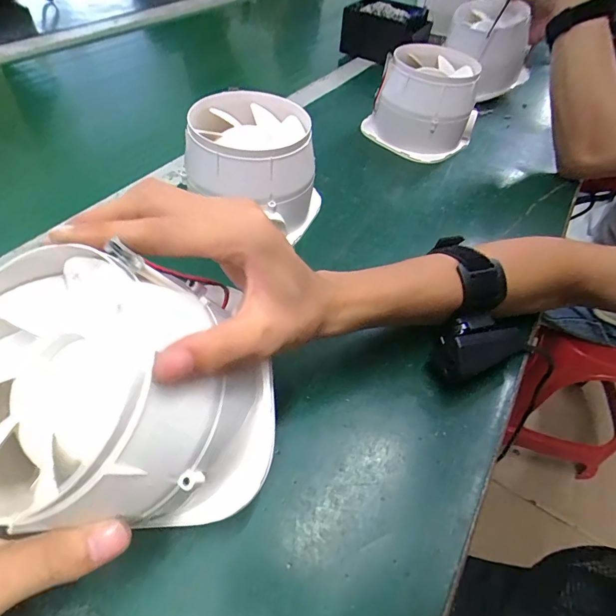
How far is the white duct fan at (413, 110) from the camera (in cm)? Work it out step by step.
Endpoints: (449, 47), (405, 158)
True size ≈ 16.4 cm
Apparent size = √((449 − 405)² + (158 − 47)²) = 119 px
Focal length ≈ 400 px
Depth = focal length × true size / apparent size = 400 × 16.4 / 119 = 55.1 cm
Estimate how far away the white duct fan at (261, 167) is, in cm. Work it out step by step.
Endpoints: (291, 100), (292, 244)
True size ≈ 14.4 cm
Apparent size = √((292 − 291)² + (244 − 100)²) = 144 px
Depth = focal length × true size / apparent size = 400 × 14.4 / 144 = 40.0 cm
